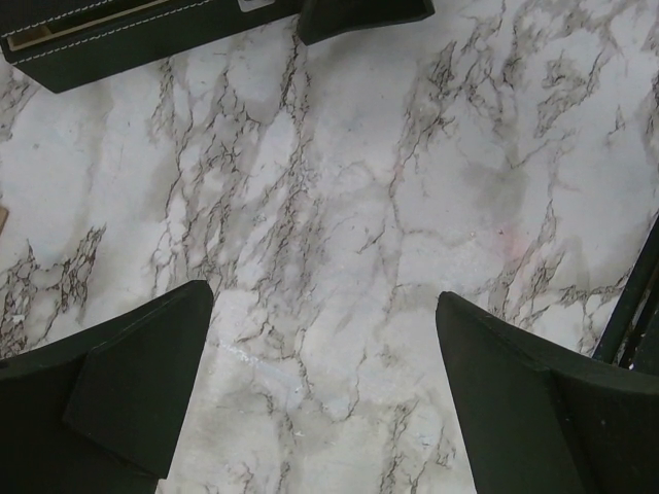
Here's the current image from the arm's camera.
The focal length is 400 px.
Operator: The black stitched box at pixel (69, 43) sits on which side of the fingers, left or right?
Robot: Left
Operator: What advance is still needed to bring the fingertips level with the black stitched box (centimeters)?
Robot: Around 19.7 centimeters
